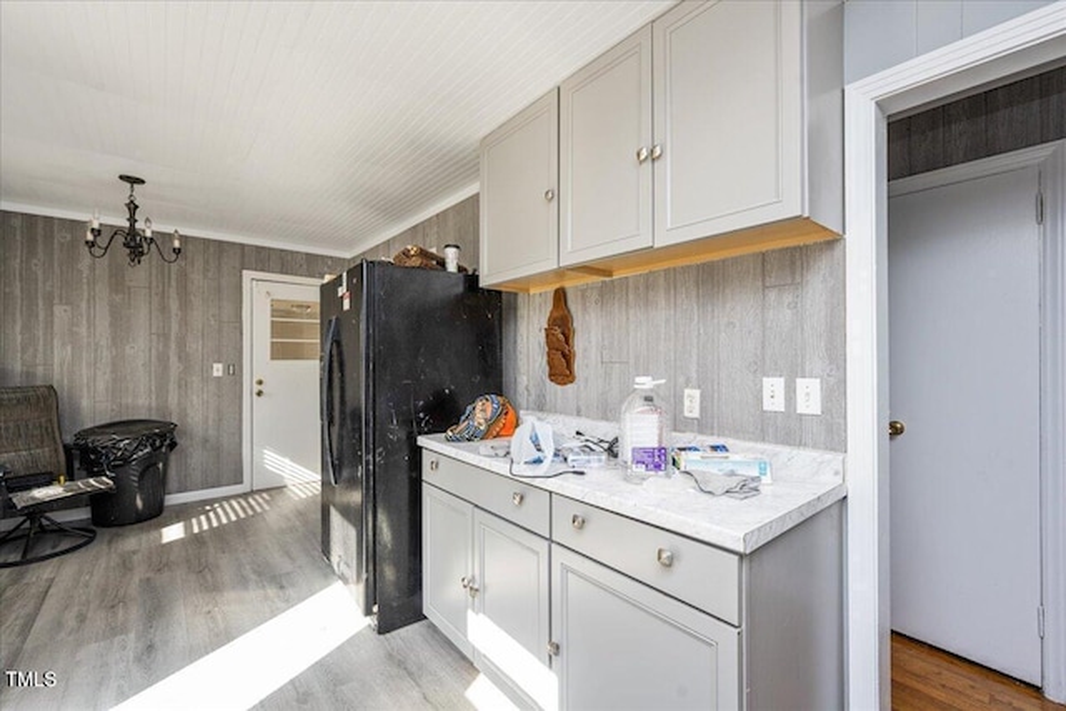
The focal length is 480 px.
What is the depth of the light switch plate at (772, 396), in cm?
161.5
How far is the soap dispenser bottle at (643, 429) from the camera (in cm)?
163.9
